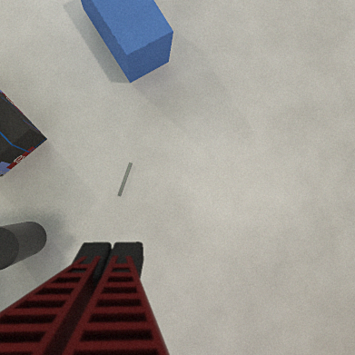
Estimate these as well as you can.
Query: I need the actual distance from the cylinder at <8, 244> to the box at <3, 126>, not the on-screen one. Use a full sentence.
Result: Measured in 3D, the distance from the cylinder at <8, 244> to the box at <3, 126> is 9.0 cm.
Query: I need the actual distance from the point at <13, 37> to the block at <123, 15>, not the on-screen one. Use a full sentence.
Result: Measured in 3D, the distance from the point at <13, 37> to the block at <123, 15> is 11.5 cm.
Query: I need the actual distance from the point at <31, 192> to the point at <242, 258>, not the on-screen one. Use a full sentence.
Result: Measured in 3D, the distance from the point at <31, 192> to the point at <242, 258> is 20.1 cm.
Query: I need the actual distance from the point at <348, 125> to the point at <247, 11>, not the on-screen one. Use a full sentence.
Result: Measured in 3D, the distance from the point at <348, 125> to the point at <247, 11> is 15.8 cm.
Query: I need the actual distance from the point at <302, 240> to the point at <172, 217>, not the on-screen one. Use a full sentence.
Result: Measured in 3D, the distance from the point at <302, 240> to the point at <172, 217> is 13.2 cm.
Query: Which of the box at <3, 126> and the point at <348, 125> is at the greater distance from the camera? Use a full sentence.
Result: In terms of distance to the camera, between the box at <3, 126> and the point at <348, 125> the larger belongs to the point at <348, 125>.
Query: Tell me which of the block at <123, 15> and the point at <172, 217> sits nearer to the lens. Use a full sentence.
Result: In the depth comparison of the block at <123, 15> and the point at <172, 217>, the closer one is the block at <123, 15>.
